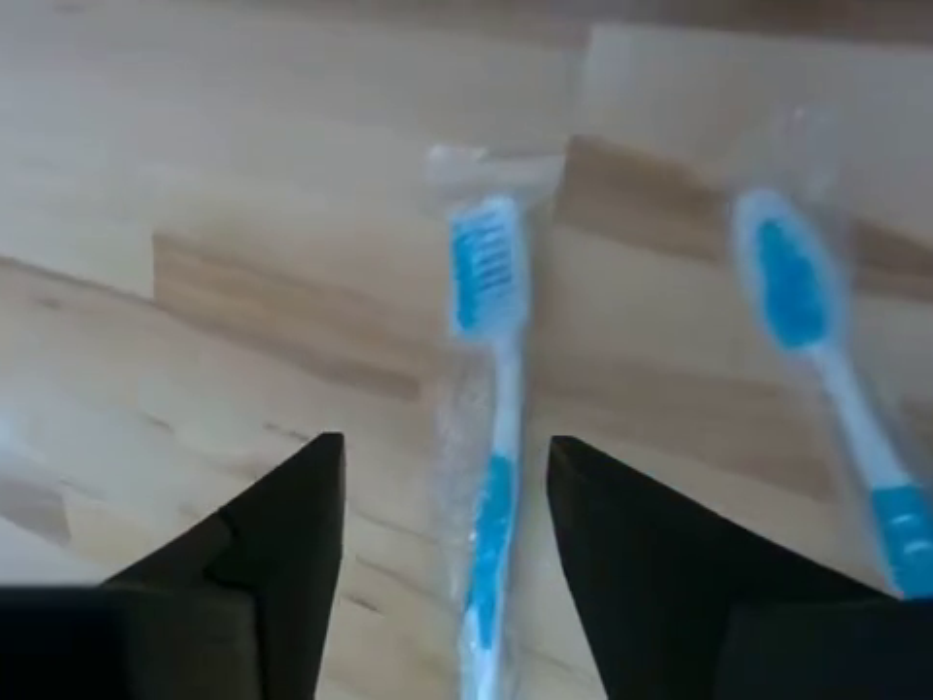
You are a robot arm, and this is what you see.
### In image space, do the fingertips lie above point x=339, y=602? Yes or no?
Yes.

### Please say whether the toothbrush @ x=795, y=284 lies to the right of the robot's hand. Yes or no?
Yes

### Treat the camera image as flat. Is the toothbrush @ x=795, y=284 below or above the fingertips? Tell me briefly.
In the camera image, the toothbrush @ x=795, y=284 is above the fingertips.

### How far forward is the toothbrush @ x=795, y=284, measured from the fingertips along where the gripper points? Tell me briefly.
1.0 inches along the approach axis.

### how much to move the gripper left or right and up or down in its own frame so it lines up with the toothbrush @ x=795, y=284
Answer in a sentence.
Move 2.8 inches right and 1.0 inches up.

